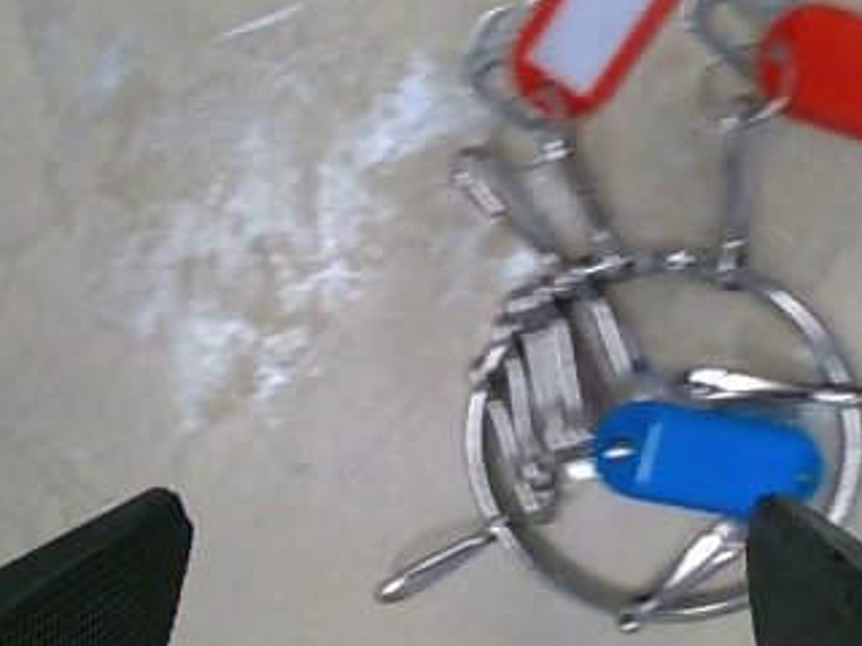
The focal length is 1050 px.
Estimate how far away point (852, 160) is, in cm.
20.8
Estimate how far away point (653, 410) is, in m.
0.213
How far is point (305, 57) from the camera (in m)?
0.223
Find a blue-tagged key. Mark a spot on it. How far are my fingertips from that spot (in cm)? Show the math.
Where the fingertips would meet: at (467, 519), depth ~ 14.8 cm
Blue-tagged key: at (712, 461), depth ~ 21.5 cm
Ahead = object depth - fingertip depth = 21.5 - 14.8 = 6.7 cm
Right of the fingertips ~ 4.6 cm
Down from the fingertips ~ -0.1 cm
Total distance = sqrt(ahead**2 + right**2 + down**2) = sqrt(6.7**2 + 4.6**2 + (-0.1)**2) = 8.1 cm
